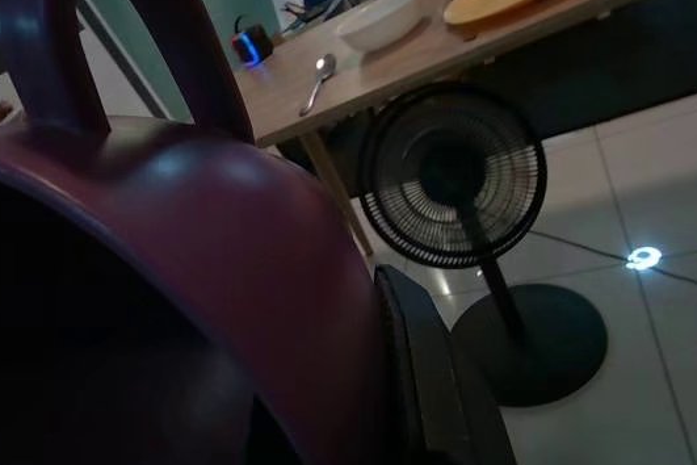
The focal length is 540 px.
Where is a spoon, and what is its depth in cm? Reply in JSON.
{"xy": [326, 65], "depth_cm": 81.5}
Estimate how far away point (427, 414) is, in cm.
6.6
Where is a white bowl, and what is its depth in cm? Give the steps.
Location: (387, 19)
Edge pixels: (345, 40), (419, 3)
Apparent size = √((419 − 345)² + (40 − 3)²) = 83 px
True size ≈ 11.8 cm
Depth = focal length × true size / apparent size = 540 × 11.8 / 83 = 76.8 cm
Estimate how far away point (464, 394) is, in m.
0.070
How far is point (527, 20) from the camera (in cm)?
59.8
